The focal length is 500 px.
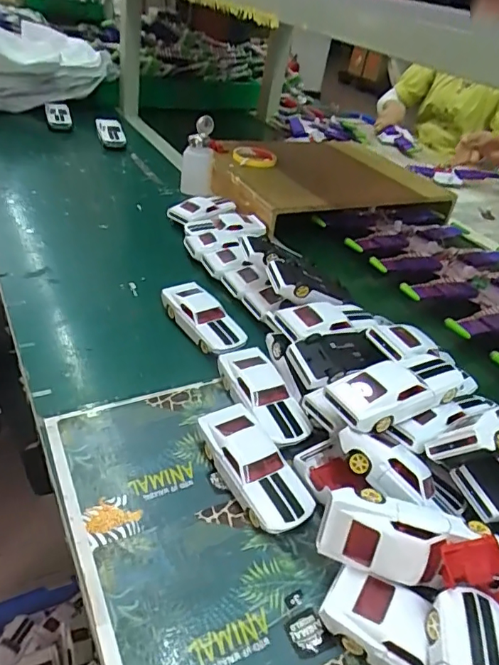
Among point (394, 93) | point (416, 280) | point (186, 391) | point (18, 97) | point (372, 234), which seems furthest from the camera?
point (394, 93)

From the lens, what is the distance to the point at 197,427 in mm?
492

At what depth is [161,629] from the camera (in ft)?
1.147

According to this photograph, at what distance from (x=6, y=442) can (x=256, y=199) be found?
908mm

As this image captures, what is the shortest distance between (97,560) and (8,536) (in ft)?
3.155

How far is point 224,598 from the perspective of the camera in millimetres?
369

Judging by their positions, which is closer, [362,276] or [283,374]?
[283,374]

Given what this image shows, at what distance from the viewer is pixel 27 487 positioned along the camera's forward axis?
124.2 cm

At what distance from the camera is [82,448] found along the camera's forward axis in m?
0.464

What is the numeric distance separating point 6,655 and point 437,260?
1.028 meters

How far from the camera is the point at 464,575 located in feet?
1.099

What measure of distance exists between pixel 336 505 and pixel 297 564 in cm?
7.7

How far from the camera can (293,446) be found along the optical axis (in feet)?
1.608

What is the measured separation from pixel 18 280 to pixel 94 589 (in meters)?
0.450

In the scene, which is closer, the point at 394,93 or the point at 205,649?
the point at 205,649

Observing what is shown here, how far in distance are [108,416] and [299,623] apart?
0.836 ft

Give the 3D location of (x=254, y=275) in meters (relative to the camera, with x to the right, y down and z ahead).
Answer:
(0.007, -0.080, 0.707)

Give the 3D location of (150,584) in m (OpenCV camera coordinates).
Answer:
(-0.073, 0.186, 0.372)

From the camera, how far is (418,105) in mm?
1733

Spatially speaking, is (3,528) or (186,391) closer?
(186,391)

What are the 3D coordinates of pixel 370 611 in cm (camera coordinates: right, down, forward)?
(8.4, 19.4, 34.9)

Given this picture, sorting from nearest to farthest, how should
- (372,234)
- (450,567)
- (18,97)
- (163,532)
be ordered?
1. (450,567)
2. (163,532)
3. (372,234)
4. (18,97)

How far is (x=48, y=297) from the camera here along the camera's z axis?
0.661 m
